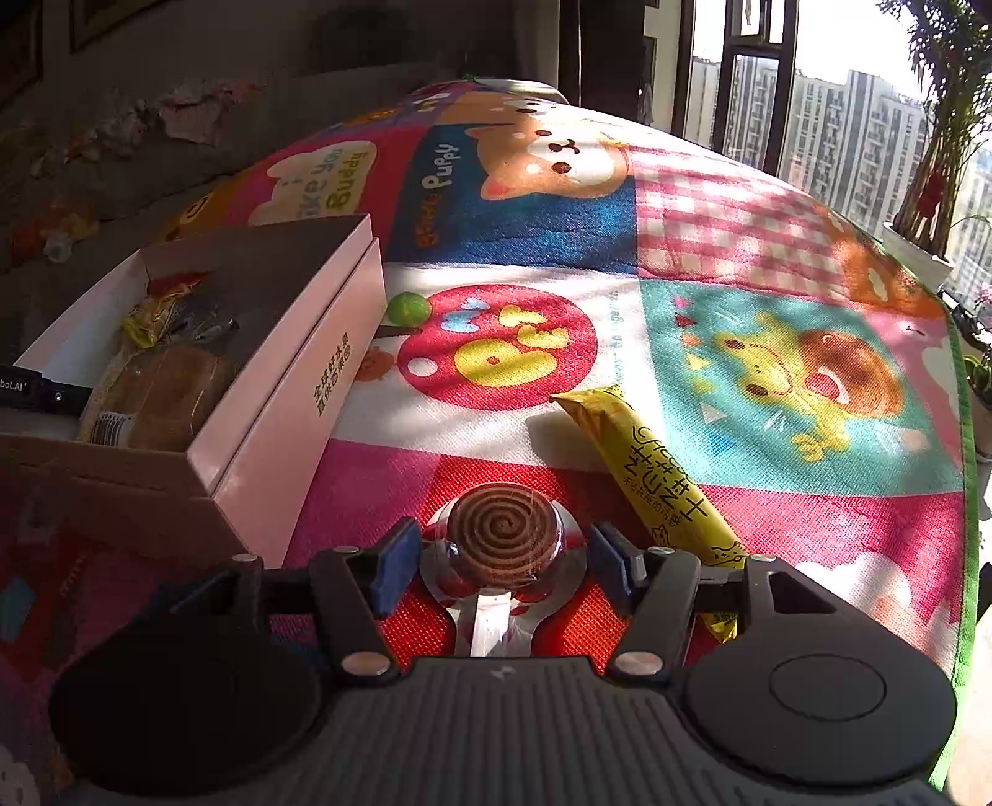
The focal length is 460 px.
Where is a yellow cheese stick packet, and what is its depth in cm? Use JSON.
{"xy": [673, 508], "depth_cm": 15.7}
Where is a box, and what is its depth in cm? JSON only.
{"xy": [211, 502], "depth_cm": 11.3}
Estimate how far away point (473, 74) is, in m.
1.069
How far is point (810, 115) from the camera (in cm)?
179.9
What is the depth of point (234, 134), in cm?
103.6
